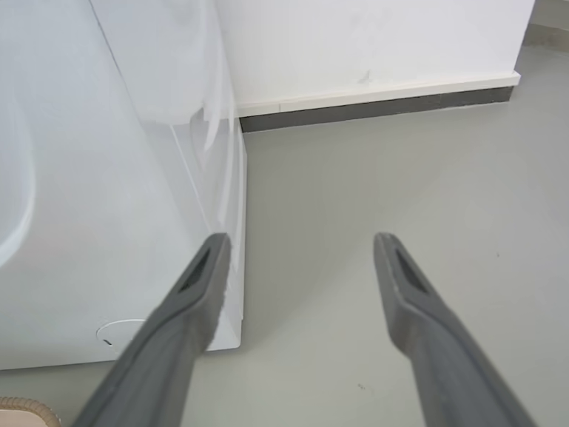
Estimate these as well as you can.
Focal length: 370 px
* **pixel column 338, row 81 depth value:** 85cm
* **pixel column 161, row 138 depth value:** 29cm
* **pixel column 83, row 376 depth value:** 52cm
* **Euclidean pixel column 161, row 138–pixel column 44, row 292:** 23cm
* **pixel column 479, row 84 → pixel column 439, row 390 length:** 96cm
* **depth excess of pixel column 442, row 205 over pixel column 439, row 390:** 62cm
